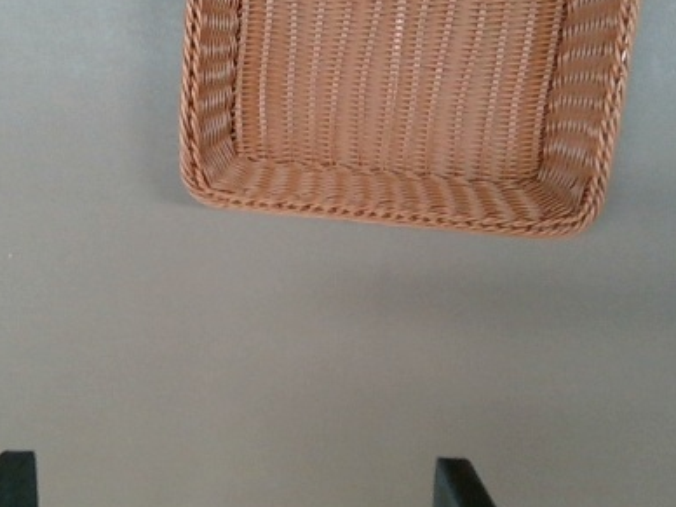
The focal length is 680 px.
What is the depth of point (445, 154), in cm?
60.0
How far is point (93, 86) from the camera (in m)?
0.599
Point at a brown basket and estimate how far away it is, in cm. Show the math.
Position in the image: (403, 61)
Opposite edges: (184, 42), (623, 82)
Apparent size = √((623 − 184)² + (82 − 42)²) = 441 px
Physical size ≈ 34.2 cm
Depth = focal length × physical size / apparent size = 680 × 34.2 / 441 = 52.7 cm
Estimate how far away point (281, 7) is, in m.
0.573
